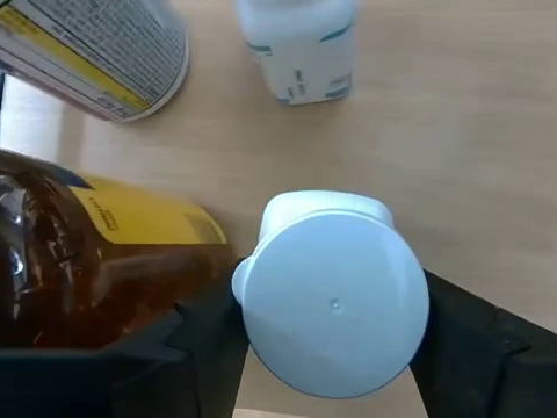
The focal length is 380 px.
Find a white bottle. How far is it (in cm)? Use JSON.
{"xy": [298, 35], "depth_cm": 11.7}
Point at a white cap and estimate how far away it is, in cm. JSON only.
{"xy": [332, 294], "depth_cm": 7.6}
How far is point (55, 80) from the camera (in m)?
0.131
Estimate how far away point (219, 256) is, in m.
0.145
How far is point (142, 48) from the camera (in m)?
0.147
